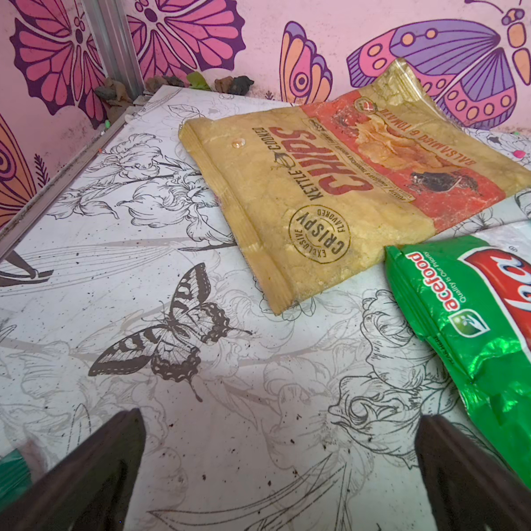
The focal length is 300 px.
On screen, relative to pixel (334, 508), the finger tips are higher.
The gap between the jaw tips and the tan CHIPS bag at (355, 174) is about 217 mm.
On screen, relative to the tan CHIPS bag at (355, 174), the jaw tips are lower.
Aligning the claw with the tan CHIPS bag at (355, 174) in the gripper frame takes 65 mm right and 33 mm up.
